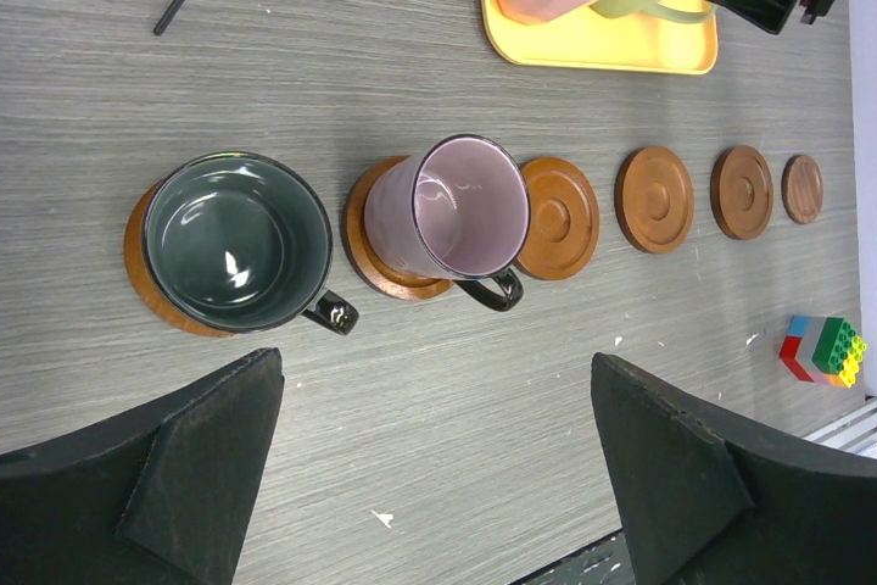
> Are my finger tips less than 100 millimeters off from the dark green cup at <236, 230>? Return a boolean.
False
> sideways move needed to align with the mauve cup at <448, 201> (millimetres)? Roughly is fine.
7 millimeters to the right
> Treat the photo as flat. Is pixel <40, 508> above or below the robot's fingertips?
Below
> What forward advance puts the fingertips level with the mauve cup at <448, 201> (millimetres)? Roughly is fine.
~235 millimeters
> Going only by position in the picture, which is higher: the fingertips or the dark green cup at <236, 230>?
The dark green cup at <236, 230>
